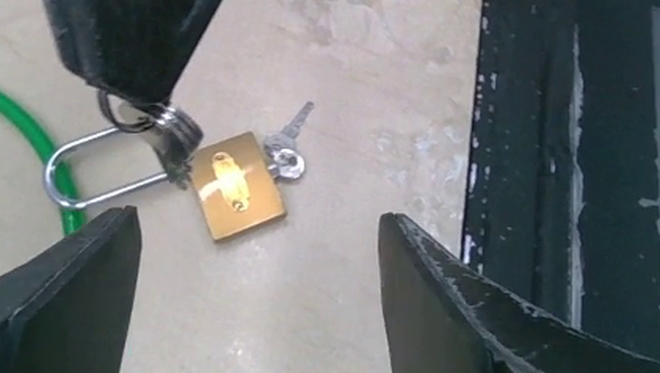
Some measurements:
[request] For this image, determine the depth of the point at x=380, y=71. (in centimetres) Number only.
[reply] 44.3
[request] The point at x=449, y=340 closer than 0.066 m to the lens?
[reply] No
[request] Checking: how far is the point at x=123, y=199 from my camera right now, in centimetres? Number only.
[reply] 40.4
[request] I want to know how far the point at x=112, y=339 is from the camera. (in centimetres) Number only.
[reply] 12.6
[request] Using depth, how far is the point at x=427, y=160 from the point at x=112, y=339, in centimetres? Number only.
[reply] 31.7
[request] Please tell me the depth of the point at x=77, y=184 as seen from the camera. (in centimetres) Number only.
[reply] 40.6
